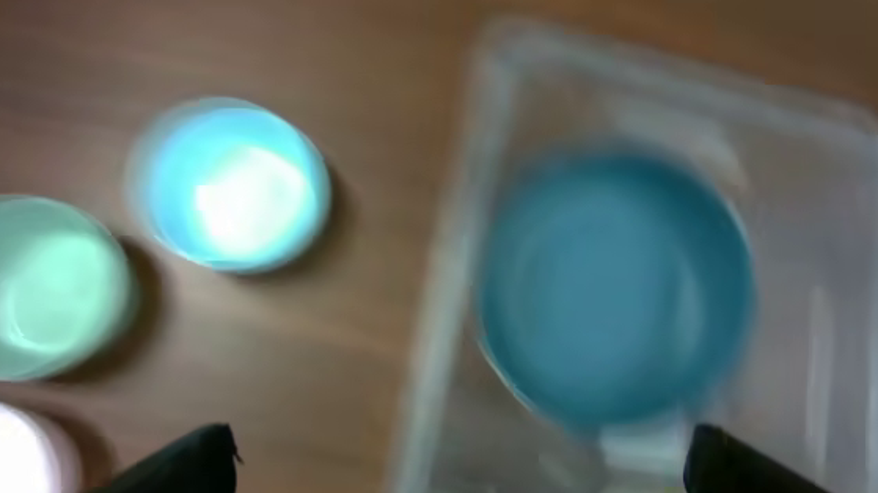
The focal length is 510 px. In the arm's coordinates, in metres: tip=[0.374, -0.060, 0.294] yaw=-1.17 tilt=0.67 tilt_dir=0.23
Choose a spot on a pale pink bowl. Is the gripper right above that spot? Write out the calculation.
Pale pink bowl: pixel (0, 471)
Going straight down, the gripper lands at: (410, 390)
Error right in the image ≈ -0.279 m
Error up in the image ≈ -0.056 m
Image right, in the arm's axes = (cos(yaw), sin(yaw)) = (cos(-1.17), sin(-1.17)) = (0.390, -0.921)
Image up, in the arm's axes = (-sin(yaw), cos(yaw)) = (0.921, 0.390)
Move = error right × image right + error up × image up = -0.279 × (0.390, -0.921) + (-0.056) × (0.921, 0.390) = (-0.160, 0.235) m
New position = tip + move = (0.374, -0.060) + (-0.160, 0.235) = (0.214, 0.175) m
Length of the move = √((-0.160)² + 0.235²) = 0.284 m
Lined up (within 0.02 m)? 0.284 ≥ 0.02, so no
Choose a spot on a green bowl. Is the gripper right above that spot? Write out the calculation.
Green bowl: pixel (32, 284)
Going straight down, the gripper lands at: (410, 390)
Error right in the image ≈ -0.280 m
Error up in the image ≈ 0.074 m
Image right, in the arm's axes = (cos(yaw), sin(yaw)) = (cos(-1.17), sin(-1.17)) = (0.390, -0.921)
Image up, in the arm's axes = (-sin(yaw), cos(yaw)) = (0.921, 0.390)
Move = error right × image right + error up × image up = -0.280 × (0.390, -0.921) + 0.074 × (0.921, 0.390) = (-0.041, 0.287) m
New position = tip + move = (0.374, -0.060) + (-0.041, 0.287) = (0.333, 0.227) m
Length of the move = √((-0.041)² + 0.287²) = 0.290 m
Lined up (within 0.02 m)? 0.290 ≥ 0.02, so no
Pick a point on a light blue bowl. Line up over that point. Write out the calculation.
Light blue bowl: pixel (230, 184)
Going straight down, the gripper lands at: (410, 390)
Error right in the image ≈ -0.147 m
Error up in the image ≈ 0.158 m
Image right, in the arm's axes = (cos(yaw), sin(yaw)) = (cos(-1.17), sin(-1.17)) = (0.390, -0.921)
Image up, in the arm's axes = (-sin(yaw), cos(yaw)) = (0.921, 0.390)
Move = error right × image right + error up × image up = -0.147 × (0.390, -0.921) + 0.158 × (0.921, 0.390) = (0.088, 0.197) m
New position = tip + move = (0.374, -0.060) + (0.088, 0.197) = (0.462, 0.137) m
Length of the move = √(0.088² + 0.197²) = 0.216 m
Lined up already (within 0.02 m)? 0.216 ≥ 0.02, so no
